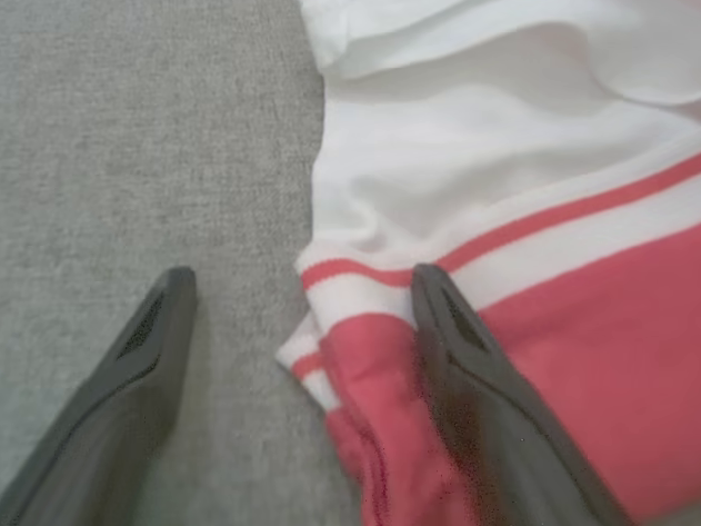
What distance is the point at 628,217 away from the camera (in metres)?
0.109

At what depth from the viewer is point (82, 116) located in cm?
12.5

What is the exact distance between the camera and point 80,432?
0.216 feet

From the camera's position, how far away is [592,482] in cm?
6.8

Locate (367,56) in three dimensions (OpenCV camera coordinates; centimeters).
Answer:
(0.4, -4.9, 12.6)

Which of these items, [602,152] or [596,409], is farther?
[602,152]

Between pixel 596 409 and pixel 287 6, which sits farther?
pixel 287 6

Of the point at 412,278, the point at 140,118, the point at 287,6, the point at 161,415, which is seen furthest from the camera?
the point at 287,6

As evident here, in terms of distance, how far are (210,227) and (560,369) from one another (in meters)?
0.069

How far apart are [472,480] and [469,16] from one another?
9.8cm

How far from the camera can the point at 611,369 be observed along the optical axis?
0.094m

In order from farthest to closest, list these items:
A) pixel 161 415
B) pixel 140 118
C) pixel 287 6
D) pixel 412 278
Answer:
1. pixel 287 6
2. pixel 140 118
3. pixel 412 278
4. pixel 161 415

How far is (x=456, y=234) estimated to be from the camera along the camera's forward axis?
0.111 meters

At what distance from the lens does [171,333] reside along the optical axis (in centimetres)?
8.3

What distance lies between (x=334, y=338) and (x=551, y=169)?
0.061 metres

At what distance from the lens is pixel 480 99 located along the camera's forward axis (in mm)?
124

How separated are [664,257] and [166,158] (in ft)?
0.338

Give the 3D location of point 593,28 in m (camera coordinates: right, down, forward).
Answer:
(0.052, -0.050, 0.118)

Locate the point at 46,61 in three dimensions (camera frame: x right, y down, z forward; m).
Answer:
(-0.083, -0.055, 0.138)

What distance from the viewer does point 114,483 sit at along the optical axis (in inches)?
2.56

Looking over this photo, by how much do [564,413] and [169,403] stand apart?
0.062 meters

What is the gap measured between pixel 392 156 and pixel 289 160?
2.3cm

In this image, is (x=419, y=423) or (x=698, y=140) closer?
(x=419, y=423)
